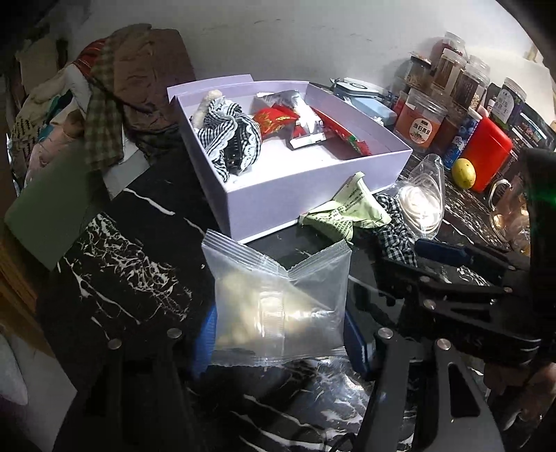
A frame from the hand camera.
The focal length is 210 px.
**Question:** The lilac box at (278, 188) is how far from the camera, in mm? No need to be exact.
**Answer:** about 141 mm

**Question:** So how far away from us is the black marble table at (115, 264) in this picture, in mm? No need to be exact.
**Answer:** about 143 mm

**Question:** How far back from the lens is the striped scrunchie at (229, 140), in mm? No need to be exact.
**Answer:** about 180 mm

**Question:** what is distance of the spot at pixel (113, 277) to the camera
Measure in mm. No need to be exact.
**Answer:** about 136 mm

